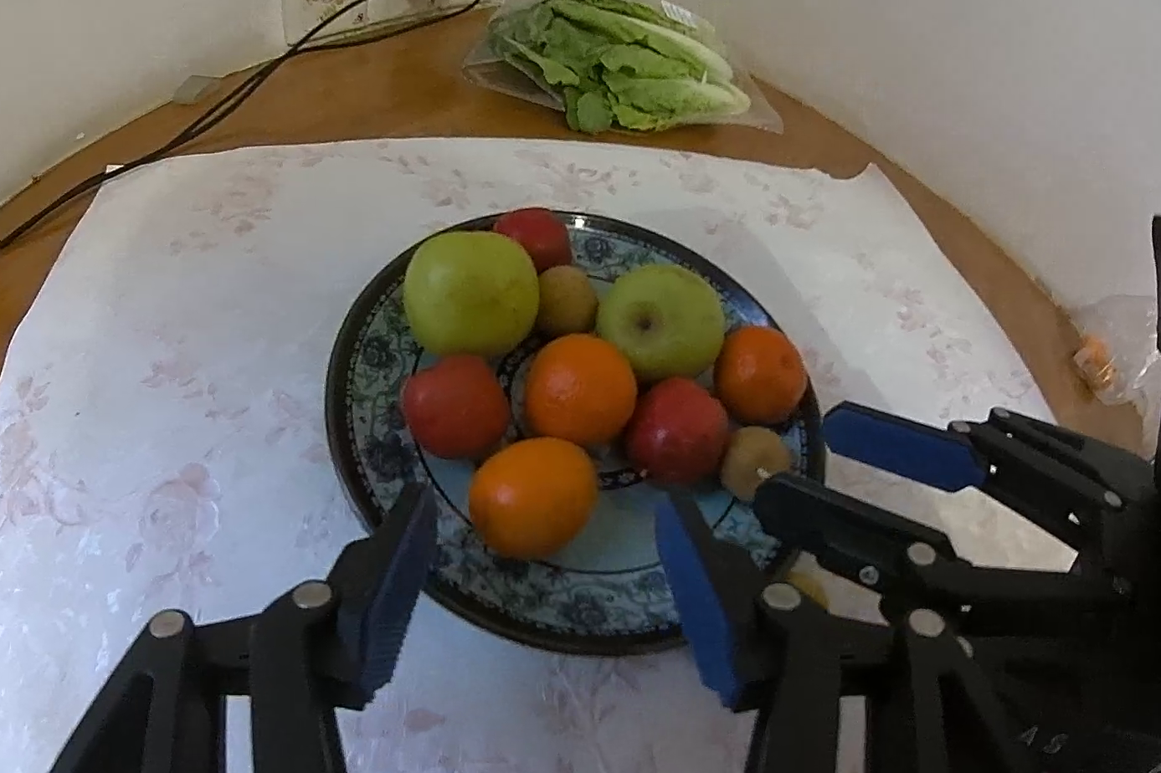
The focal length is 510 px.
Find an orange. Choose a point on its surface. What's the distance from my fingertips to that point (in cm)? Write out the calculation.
Where the fingertips would meet: pixel (541, 498), depth: about 13.1 cm
Orange: pixel (532, 496), depth: about 12.5 cm
Forward = object depth - fingertip depth = 12.5 - 13.1 = -0.6 cm
Right of the fingertips: about -0.2 cm
Down from the fingertips: about -0.2 cm
Straight-line distance = sqrt(forward^2 + right^2 + down^2) = sqrt((-0.6)^2 + (-0.2)^2 + (-0.2)^2) = 0.7 cm
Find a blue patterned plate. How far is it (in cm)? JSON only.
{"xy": [603, 598], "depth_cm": 13.5}
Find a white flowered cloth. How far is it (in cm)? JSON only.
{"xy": [151, 463], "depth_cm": 13.6}
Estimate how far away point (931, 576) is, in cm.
7.6
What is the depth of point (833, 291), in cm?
25.6
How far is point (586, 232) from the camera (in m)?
0.219
